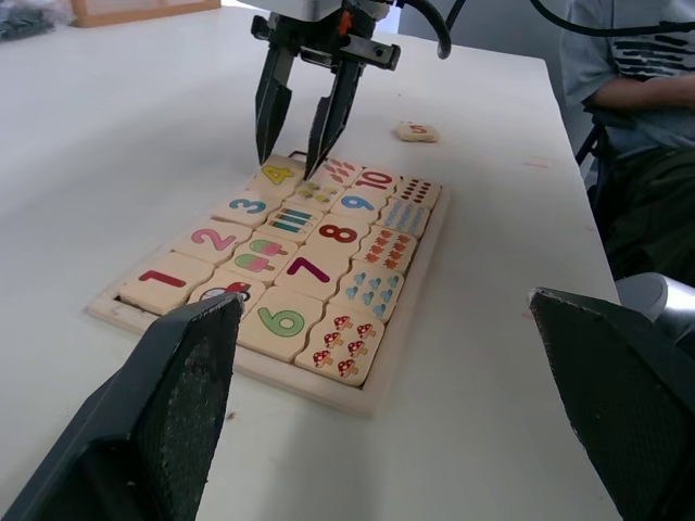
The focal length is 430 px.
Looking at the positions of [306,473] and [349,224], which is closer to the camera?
[306,473]

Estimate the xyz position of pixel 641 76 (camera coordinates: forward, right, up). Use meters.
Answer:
(0.965, 0.676, 0.427)

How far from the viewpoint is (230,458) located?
5.34 inches

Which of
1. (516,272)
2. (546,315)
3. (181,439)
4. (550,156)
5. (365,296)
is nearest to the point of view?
(181,439)

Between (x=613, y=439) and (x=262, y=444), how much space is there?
10.5 cm

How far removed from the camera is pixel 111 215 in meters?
0.237

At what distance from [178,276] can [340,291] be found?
2.98 inches

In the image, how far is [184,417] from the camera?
0.223 ft

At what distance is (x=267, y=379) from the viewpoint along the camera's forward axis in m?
0.160

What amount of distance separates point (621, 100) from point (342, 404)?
111.2 centimetres

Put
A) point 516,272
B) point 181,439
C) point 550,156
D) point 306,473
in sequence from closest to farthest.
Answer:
1. point 181,439
2. point 306,473
3. point 516,272
4. point 550,156

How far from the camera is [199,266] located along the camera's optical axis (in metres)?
0.206

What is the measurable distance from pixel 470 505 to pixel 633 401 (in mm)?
86

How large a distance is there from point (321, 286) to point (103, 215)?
13.4cm

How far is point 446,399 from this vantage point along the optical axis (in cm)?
16.4

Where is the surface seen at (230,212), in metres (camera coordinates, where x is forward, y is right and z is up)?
(0.249, -0.068, 0.029)

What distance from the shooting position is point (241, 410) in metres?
0.149

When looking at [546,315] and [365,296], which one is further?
[365,296]

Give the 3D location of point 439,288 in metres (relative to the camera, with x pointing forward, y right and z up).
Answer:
(0.218, 0.047, -0.014)

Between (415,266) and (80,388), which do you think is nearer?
(80,388)

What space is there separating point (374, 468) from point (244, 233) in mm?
141

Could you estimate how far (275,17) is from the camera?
24.6 cm

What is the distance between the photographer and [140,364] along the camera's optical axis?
64 millimetres
